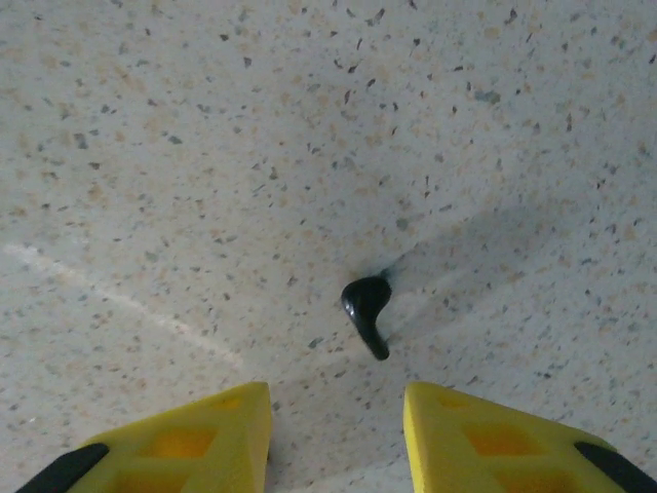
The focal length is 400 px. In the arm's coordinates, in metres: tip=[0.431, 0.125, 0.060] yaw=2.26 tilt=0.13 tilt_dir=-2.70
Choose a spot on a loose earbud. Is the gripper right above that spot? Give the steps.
Loose earbud: pixel (366, 306)
Spot straight below the gripper: (330, 306)
Gap right in the image ~ 0.011 m
Gap up in the image ~ 0.005 m
Image right, in the arm's axes = (cos(yaw), sin(yaw)) = (cos(2.26), sin(2.26)) = (-0.636, 0.772)
Image up, in the arm's axes = (-sin(yaw), cos(yaw)) = (-0.772, -0.636)
Move = gap right * image right + gap up * image up = 0.011 * (-0.636, 0.772) + 0.005 * (-0.772, -0.636) = (-0.011, 0.005) m
New position = tip + move = (0.431, 0.125) + (-0.011, 0.005) = (0.420, 0.130) m
Distance to move = sqrt((-0.011)**2 + 0.005**2) = 0.012 m
Lined up (within 0.02 m)? 0.012 < 0.02, so yes
